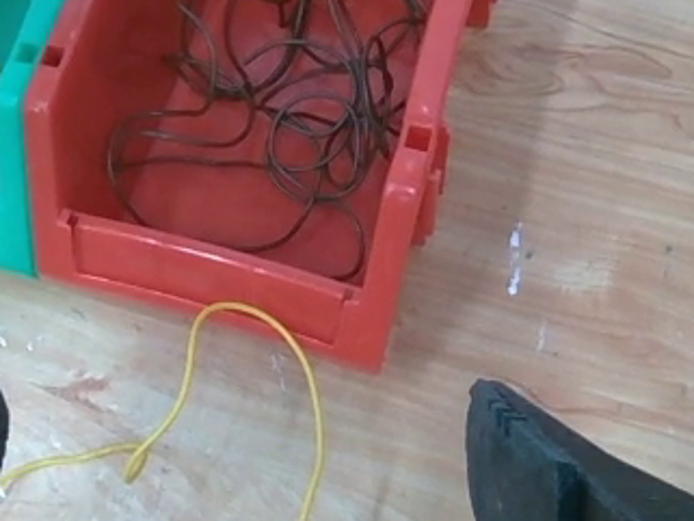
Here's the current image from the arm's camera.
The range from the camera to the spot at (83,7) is 11.0 inches.
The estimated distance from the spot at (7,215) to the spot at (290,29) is 5.1 inches.
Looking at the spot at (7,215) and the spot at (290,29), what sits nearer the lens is the spot at (7,215).
